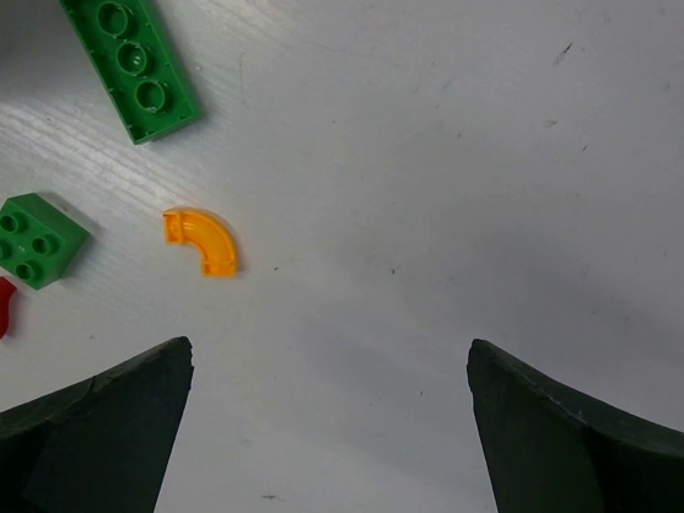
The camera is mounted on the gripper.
(1) For reaching the long green brick near [133, 65], does the square green brick near [31, 241] go up or down in the picture?
Solution: up
(2) gripper needs to avoid the long green brick near [133, 65] — move left or right?
Solution: right
(3) The gripper should line up with the square green brick near [31, 241]; which way should it move sideways?
Solution: left
